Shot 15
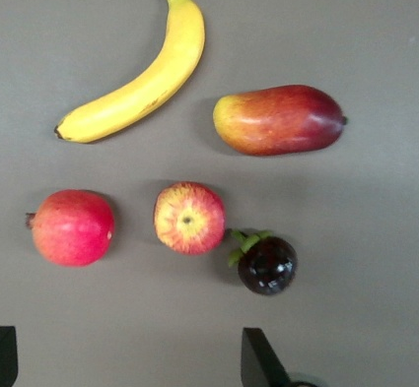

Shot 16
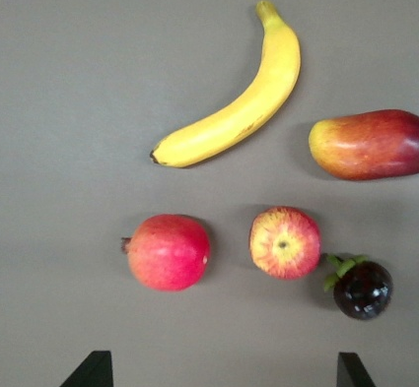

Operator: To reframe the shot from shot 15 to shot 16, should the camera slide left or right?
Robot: left
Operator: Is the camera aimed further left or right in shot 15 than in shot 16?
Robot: right
